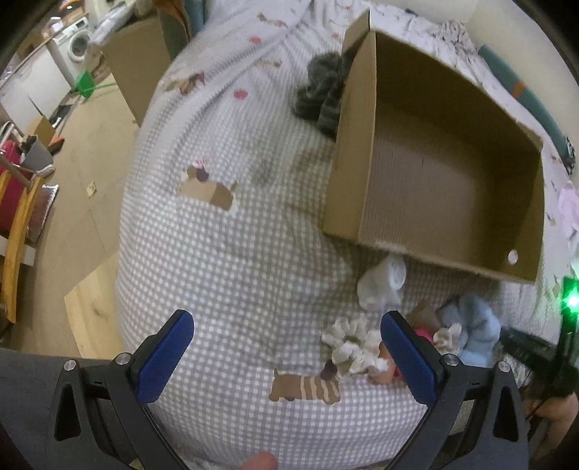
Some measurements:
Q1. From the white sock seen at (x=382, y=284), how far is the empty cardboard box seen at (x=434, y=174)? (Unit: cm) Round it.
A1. roughly 18 cm

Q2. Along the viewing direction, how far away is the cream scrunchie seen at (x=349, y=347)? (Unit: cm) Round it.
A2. roughly 16 cm

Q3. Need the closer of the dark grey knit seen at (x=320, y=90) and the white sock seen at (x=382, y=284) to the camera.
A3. the white sock

